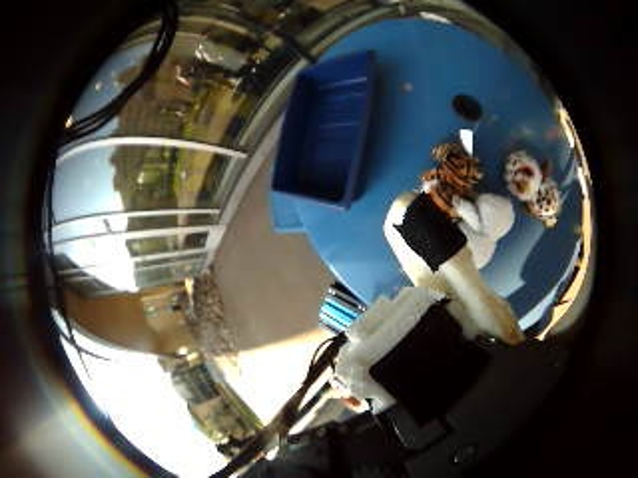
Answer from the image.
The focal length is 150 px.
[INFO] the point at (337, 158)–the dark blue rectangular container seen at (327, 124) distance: 12 centimetres
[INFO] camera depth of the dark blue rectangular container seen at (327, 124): 36 centimetres
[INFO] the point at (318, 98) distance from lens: 37 centimetres
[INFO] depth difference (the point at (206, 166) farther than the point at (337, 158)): 111 centimetres
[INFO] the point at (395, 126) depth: 27 centimetres
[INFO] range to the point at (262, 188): 179 centimetres
